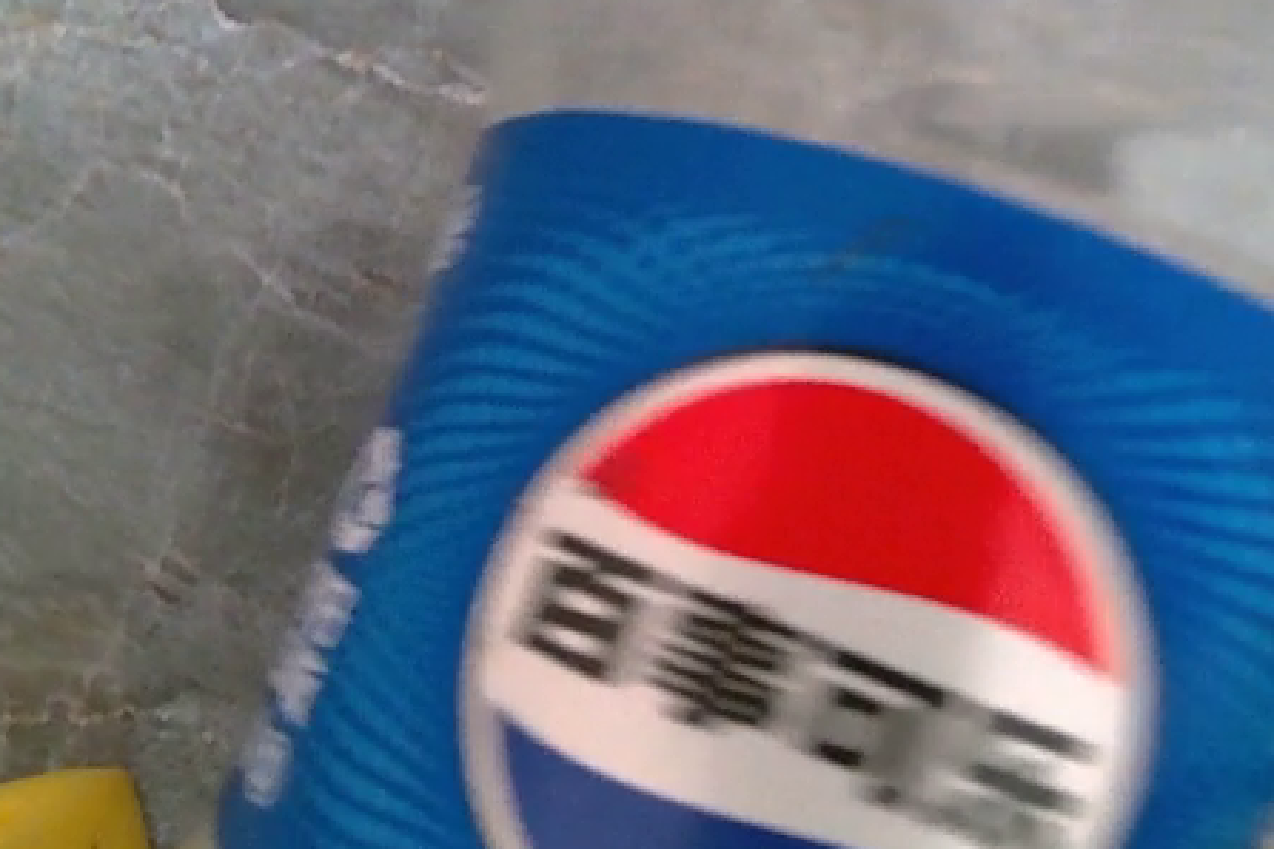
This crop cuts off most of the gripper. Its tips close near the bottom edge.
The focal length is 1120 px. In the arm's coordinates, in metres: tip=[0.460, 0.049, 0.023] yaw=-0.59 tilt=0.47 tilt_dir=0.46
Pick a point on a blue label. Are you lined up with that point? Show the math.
Blue label: pixel (562, 782)
Spot straight below the gripper: (567, 792)
Error right in the picture ≈ -0.011 m
Error up in the picture ≈ 0.020 m
Picture right, in the arm's axes = (cos(yaw), sin(yaw)) = (cos(-0.59), sin(-0.59)) = (0.831, -0.556)
Picture up, in the arm's axes = (-sin(yaw), cos(yaw)) = (0.556, 0.831)
Move = error right · picture right + error up · picture up = -0.011 · (0.831, -0.556) + 0.020 · (0.556, 0.831) = (0.002, 0.023) m
Goal = tip + move = (0.460, 0.049) + (0.002, 0.023) = (0.462, 0.072) m
Distance to move = √(0.002² + 0.023²) = 0.023 m
Lined up (within 0.02 m)? 0.023 ≥ 0.02, so no
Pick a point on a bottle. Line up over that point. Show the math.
Bottle: pixel (896, 462)
Spot straight below the gripper: (567, 792)
Error right in the picture ≈ 0.002 m
Error up in the picture ≈ 0.034 m
Picture right, in the arm's axes = (cos(yaw), sin(yaw)) = (cos(-0.59), sin(-0.59)) = (0.831, -0.556)
Picture up, in the arm's axes = (-sin(yaw), cos(yaw)) = (0.556, 0.831)
Move = error right · picture right + error up · picture up = 0.002 · (0.831, -0.556) + 0.034 · (0.556, 0.831) = (0.021, 0.027) m
Goal = tip + move = (0.460, 0.049) + (0.021, 0.027) = (0.481, 0.076) m
Distance to move = √(0.021² + 0.027²) = 0.034 m
Lined up before the move (within 0.02 m)? 0.034 ≥ 0.02, so no
